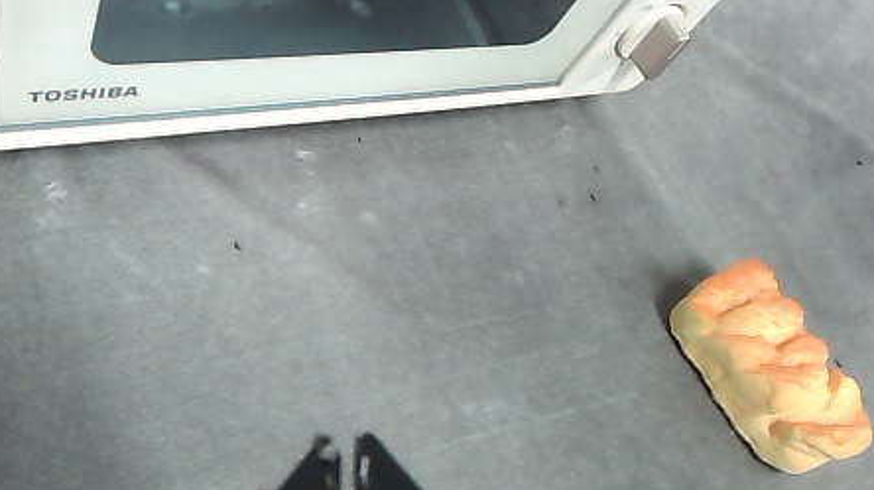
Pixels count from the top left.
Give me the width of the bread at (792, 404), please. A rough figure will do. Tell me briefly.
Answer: That'd be about 0.06 m.
